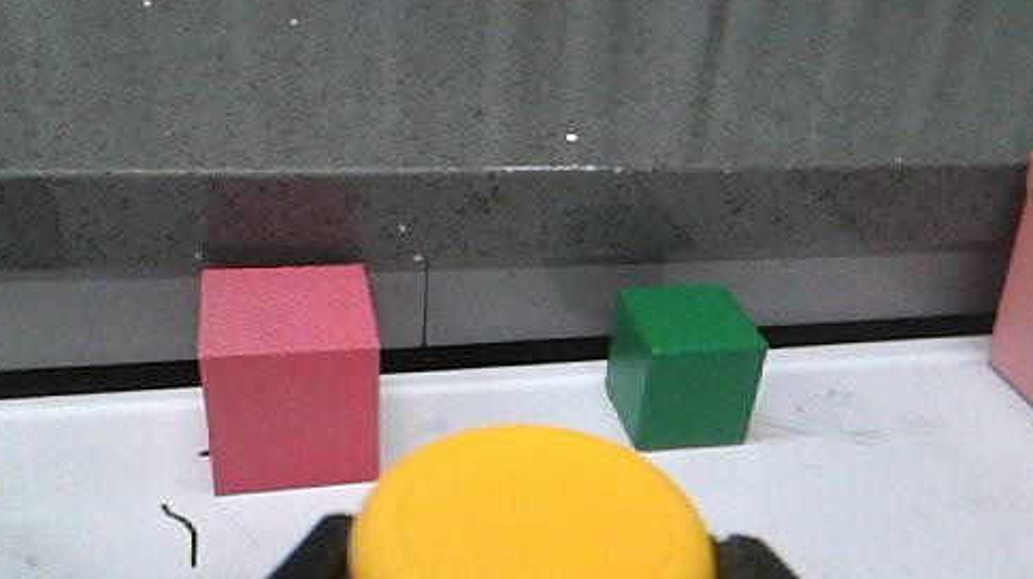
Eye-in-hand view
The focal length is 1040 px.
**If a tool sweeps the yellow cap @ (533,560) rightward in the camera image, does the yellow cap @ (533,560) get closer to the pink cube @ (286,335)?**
no

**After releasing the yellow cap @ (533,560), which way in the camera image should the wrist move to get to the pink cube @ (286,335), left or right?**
left

